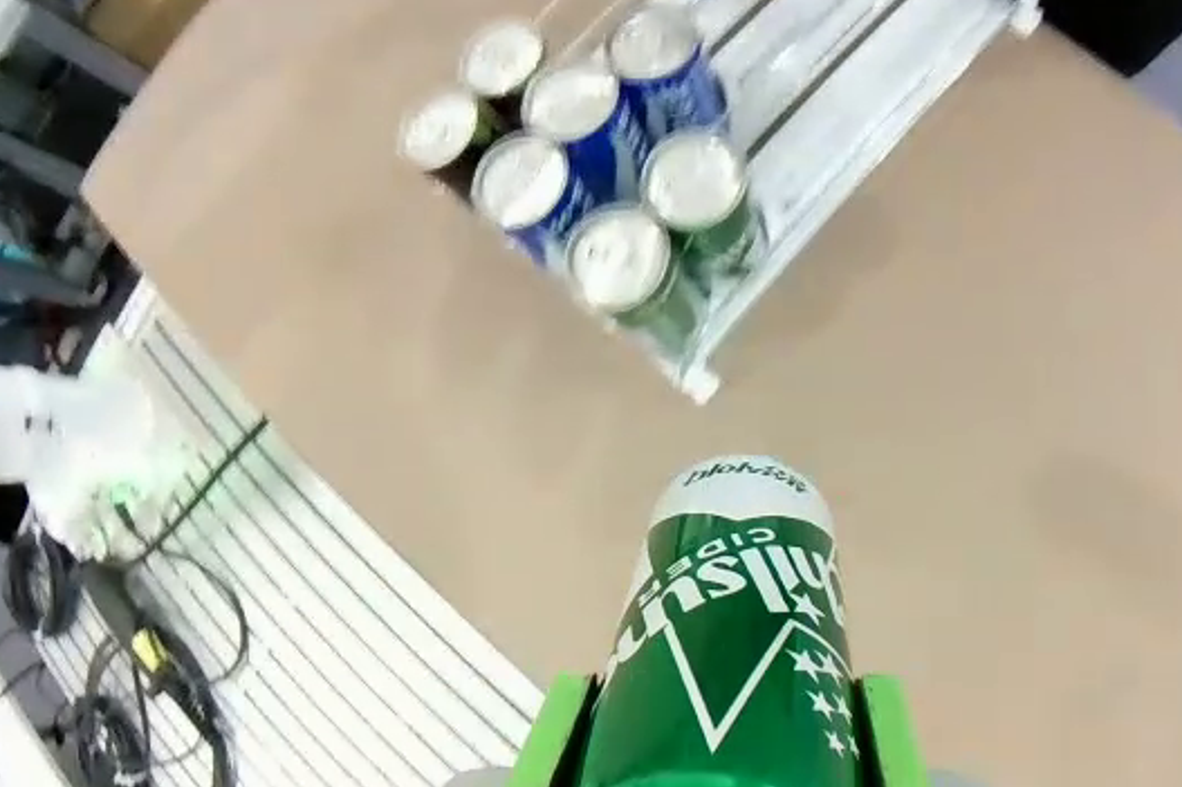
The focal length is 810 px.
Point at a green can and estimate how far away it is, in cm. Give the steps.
Location: (694, 180)
Endpoints: (670, 230), (746, 174)
Size in pixels = sqrt((746 - 670)**2 + (230 - 174)**2) = 94 px
Actual size ~ 4.6 cm
Distance from the camera = focal length * actual size / size in pixels = 810 * 4.6 / 94 = 39.6 cm
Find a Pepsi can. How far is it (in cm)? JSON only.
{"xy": [573, 104], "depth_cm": 38.1}
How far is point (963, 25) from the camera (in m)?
0.486
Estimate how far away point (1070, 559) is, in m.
0.475
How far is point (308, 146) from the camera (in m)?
0.568
